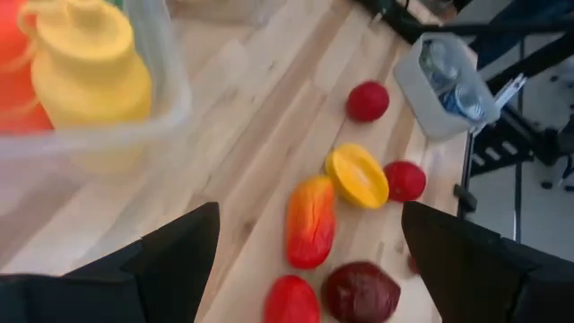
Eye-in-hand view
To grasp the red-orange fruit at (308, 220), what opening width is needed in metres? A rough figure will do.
0.06 m.
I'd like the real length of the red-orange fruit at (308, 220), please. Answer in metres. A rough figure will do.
0.11 m.
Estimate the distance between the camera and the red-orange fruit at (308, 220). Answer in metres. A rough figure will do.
0.34 m.
